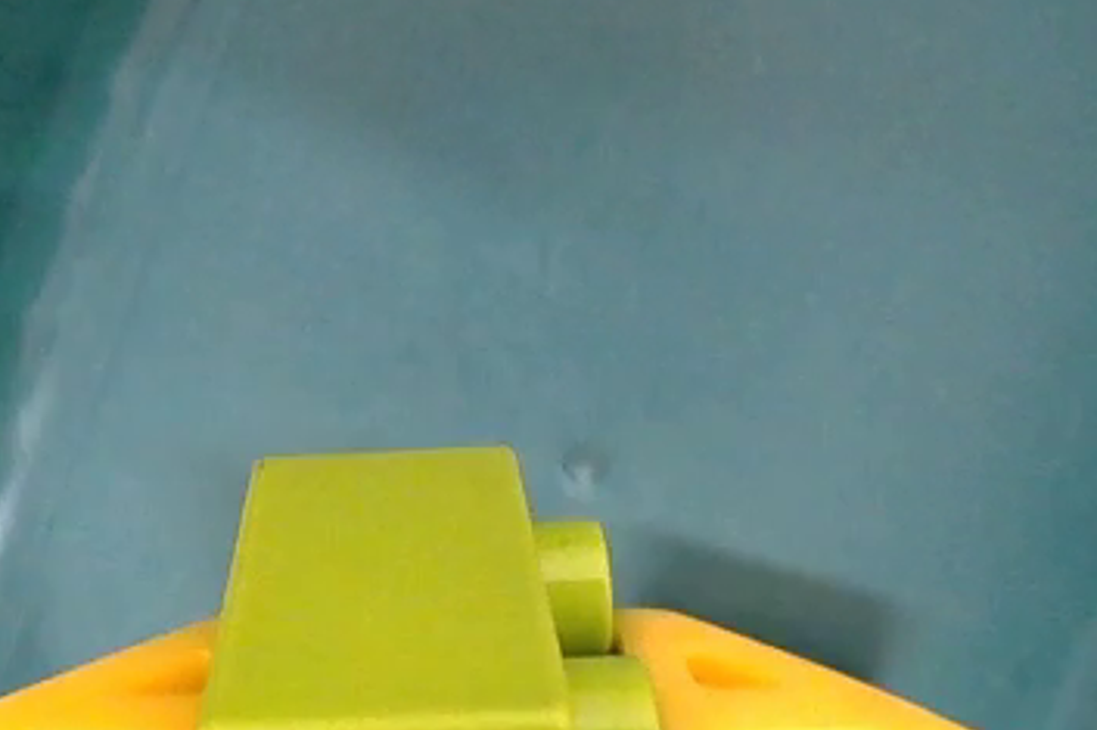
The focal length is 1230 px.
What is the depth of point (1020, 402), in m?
0.140
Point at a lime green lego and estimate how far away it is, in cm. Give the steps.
Position in the image: (383, 675)
Edge pixels: (203, 708), (657, 708)
Span in pixels = 657 - 203 = 454 px
Physical span ≈ 2.5 cm
Distance from the camera = focal length · physical span / span in pixels = 1230 · 2.5 / 454 = 6.8 cm
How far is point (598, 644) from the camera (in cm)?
8.1
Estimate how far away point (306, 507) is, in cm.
8.2
